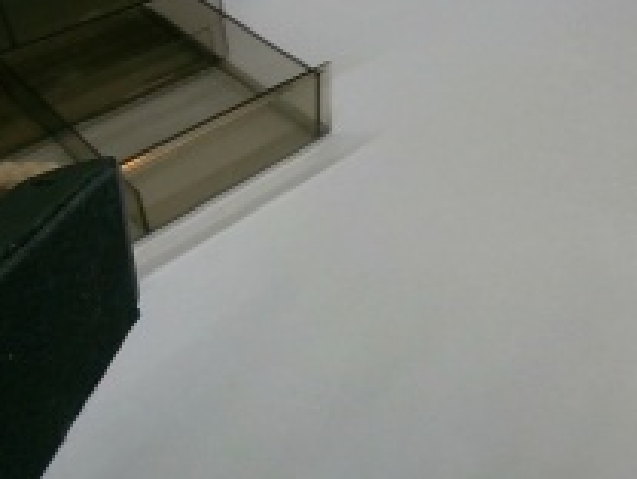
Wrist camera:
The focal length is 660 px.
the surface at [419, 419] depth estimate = 167 mm
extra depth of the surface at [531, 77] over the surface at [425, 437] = 118 mm
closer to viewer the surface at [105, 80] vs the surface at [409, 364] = The surface at [409, 364]
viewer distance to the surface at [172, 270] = 212 mm
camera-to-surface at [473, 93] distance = 274 mm
